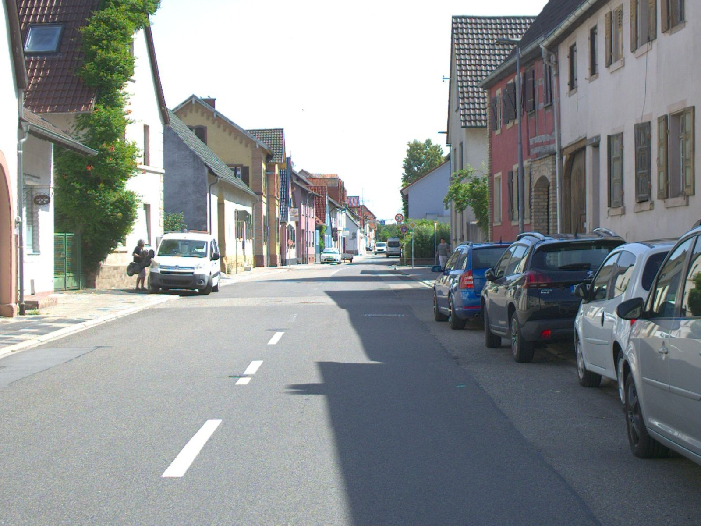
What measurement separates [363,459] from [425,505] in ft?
6.20

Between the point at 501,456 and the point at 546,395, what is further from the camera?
the point at 546,395

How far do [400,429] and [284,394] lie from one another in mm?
2511

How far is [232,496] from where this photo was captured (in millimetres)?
8801

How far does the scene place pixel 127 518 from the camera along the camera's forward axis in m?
8.07

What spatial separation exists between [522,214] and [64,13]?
15648 mm

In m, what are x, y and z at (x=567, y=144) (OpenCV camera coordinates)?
(5.18, -2.81, 36.03)

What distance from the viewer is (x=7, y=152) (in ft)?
90.9

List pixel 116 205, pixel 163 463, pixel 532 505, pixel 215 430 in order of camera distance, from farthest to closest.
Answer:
pixel 116 205 → pixel 215 430 → pixel 163 463 → pixel 532 505

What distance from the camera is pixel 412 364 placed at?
18305 millimetres

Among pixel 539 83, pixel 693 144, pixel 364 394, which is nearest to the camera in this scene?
pixel 364 394

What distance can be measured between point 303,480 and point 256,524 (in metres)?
1.48

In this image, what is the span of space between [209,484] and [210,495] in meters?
0.40

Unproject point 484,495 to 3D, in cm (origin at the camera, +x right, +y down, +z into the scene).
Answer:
(80, 138, 902)

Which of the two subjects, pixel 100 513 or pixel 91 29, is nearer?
pixel 100 513

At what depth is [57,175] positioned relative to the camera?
39090 millimetres

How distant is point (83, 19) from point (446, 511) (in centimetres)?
4012

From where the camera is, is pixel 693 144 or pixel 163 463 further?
pixel 693 144

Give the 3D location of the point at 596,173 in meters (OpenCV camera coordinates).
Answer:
(5.47, -1.97, 33.43)

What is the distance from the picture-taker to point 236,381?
1583 cm

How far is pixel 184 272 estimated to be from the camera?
42.2 metres

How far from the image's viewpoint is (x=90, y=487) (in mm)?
9137

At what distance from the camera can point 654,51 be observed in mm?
26660
